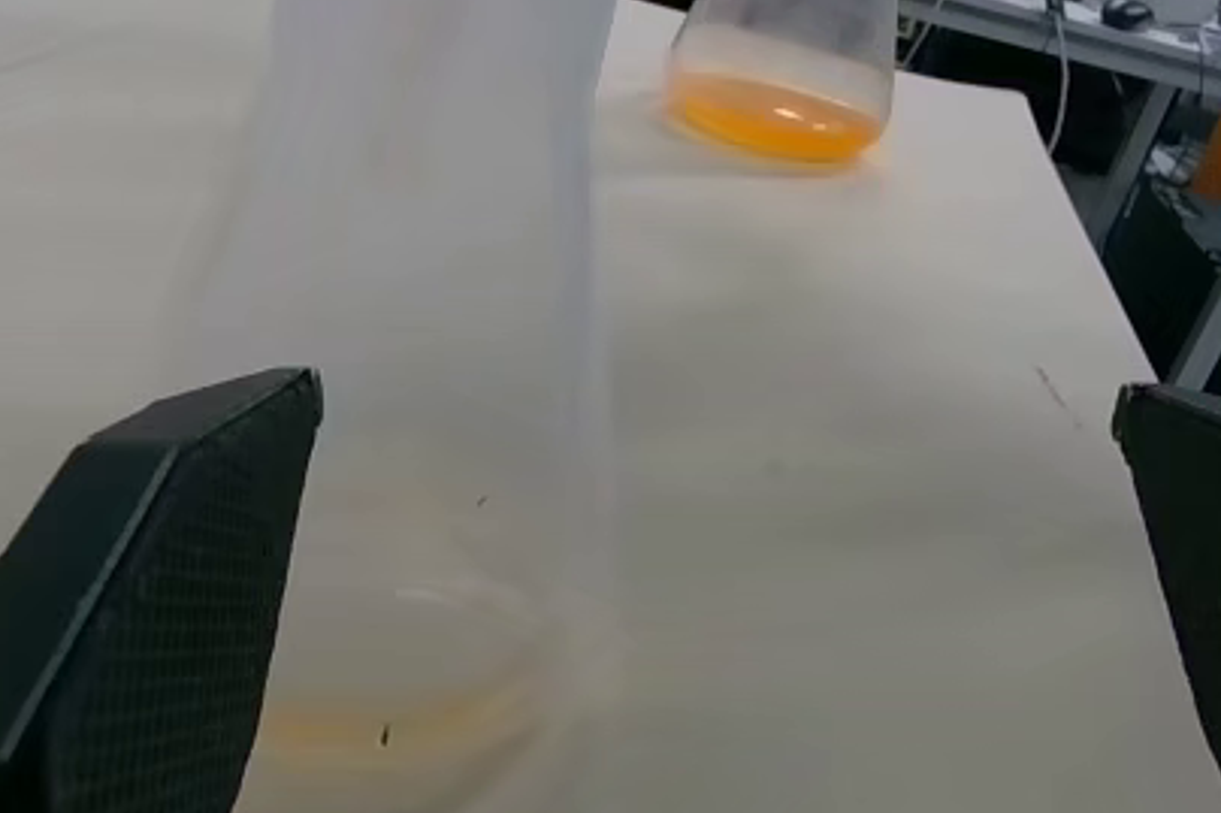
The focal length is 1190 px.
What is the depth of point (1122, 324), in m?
0.43
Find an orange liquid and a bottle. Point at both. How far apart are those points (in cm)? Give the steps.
Orange liquid: at (754, 113), depth ≈ 52.8 cm
Bottle: at (781, 58), depth ≈ 51.5 cm
Gap across the image ≈ 2.4 cm
Depth gap = 52.8 - 51.5 = 1.3 cm
Total distance = sqrt(gap across the image^2 + depth gap^2) = sqrt(2.4^2 + 1.3^2) = 2.7 cm
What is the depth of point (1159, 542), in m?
0.10
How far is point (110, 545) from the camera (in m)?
0.07
